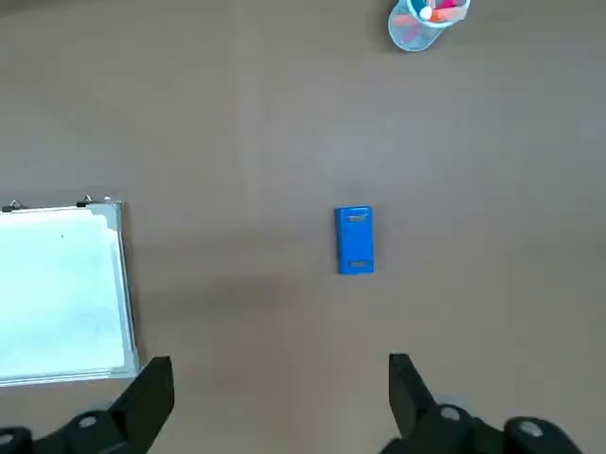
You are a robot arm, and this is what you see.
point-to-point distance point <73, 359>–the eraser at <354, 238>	20.2 inches
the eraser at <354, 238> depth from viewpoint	22.8 inches
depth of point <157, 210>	23.5 inches
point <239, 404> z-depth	25.1 inches
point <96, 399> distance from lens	24.8 inches
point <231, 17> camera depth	22.3 inches
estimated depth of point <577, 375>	25.4 inches
